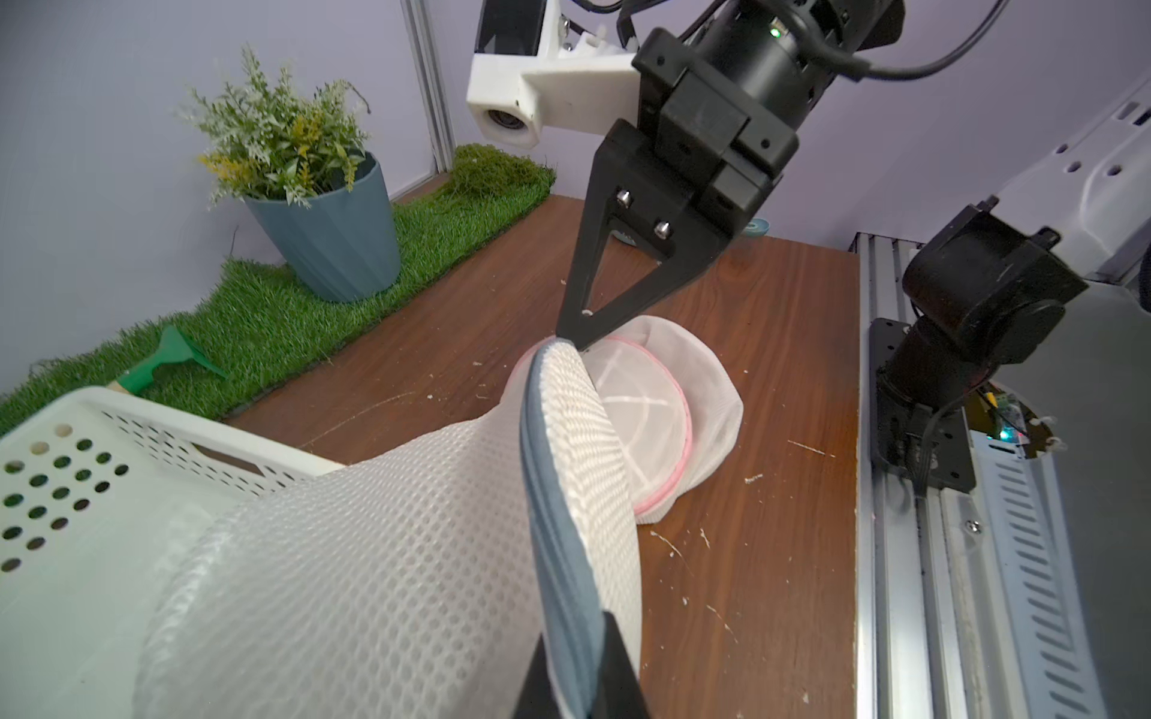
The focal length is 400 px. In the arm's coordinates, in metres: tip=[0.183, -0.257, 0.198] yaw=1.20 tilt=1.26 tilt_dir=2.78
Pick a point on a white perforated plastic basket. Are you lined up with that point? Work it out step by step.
White perforated plastic basket: pixel (121, 475)
Going straight down, the gripper lands at: (576, 620)
Gap right in the image ≈ -0.362 m
Gap up in the image ≈ 0.150 m
Image right, in the arm's axes = (cos(yaw), sin(yaw)) = (cos(1.20), sin(1.20)) = (0.362, 0.932)
Image up, in the arm's axes = (-sin(yaw), cos(yaw)) = (-0.932, 0.362)
Move = gap right * image right + gap up * image up = -0.362 * (0.362, 0.932) + 0.150 * (-0.932, 0.362) = (-0.271, -0.283) m
New position = tip + move = (0.183, -0.257) + (-0.271, -0.283) = (-0.088, -0.540) m
Length of the move = sqrt((-0.271)^2 + (-0.283)^2) = 0.392 m
Lined up (within 0.02 m)? 0.392 >= 0.02, so no
